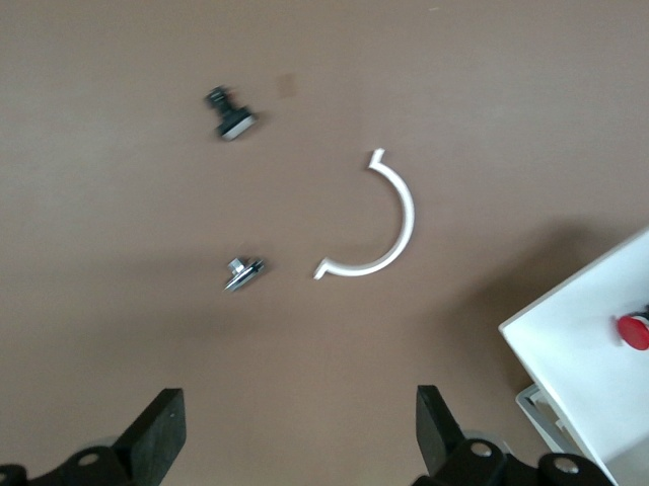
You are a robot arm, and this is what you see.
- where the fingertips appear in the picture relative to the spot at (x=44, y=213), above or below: below
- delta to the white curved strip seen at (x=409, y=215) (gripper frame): right 0.12m, up 0.07m, forward 0.38m
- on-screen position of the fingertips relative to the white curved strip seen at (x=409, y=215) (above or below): below
